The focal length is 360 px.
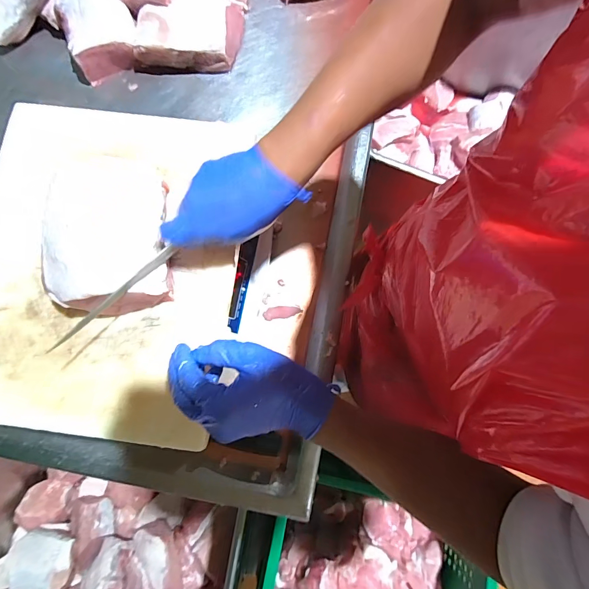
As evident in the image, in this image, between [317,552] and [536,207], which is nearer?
[536,207]

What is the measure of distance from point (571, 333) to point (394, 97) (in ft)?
0.844

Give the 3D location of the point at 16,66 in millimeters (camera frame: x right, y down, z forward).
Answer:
(-539, -442, 701)

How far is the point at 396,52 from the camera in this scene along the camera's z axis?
0.302m

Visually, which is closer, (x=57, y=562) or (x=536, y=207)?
(x=536, y=207)

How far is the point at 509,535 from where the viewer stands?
26.8cm

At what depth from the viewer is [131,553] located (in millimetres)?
896

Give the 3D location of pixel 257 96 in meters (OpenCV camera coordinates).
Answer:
(-0.070, -0.370, 0.676)

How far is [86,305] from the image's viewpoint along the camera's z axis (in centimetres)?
37.1

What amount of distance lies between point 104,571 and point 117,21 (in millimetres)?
1160

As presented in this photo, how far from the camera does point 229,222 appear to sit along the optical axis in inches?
13.47

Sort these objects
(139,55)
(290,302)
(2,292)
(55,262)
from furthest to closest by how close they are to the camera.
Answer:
(139,55), (290,302), (2,292), (55,262)

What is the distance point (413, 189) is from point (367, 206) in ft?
0.426

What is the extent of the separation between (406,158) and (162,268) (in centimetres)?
102.8

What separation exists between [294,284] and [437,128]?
3.282 feet

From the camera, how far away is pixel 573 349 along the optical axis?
0.468 ft

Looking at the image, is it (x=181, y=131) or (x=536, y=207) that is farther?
(x=181, y=131)

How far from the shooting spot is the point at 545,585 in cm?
23.5

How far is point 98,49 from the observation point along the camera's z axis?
0.636 metres

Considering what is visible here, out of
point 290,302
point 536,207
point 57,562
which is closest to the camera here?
point 536,207

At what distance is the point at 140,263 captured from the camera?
37.2 cm

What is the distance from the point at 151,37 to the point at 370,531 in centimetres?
100.7

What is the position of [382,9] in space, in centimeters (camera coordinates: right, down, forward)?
(7.2, -23.3, 29.6)
